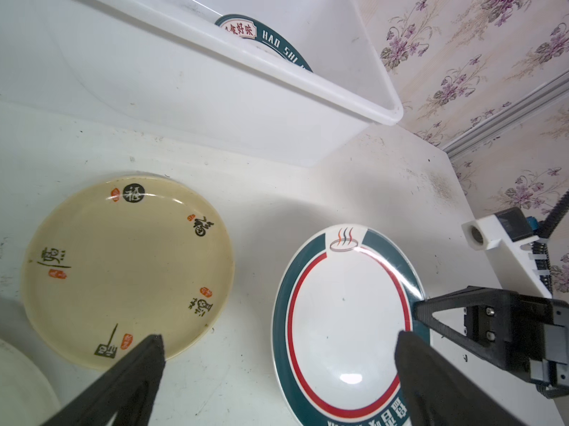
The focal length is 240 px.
closest to cam between the spot at 255,67 and the spot at 112,175? Reply in plain English. -> The spot at 255,67 is nearer.
What's the distance to the cream plate near 125,268 from the camera position? I need it in mm. Reply in plain English. -> Approximately 200 mm.
Where along the depth axis is the spot at 490,143, counting from the camera? I need it in mm. Reply in plain English. -> Roughly 743 mm from the viewpoint.
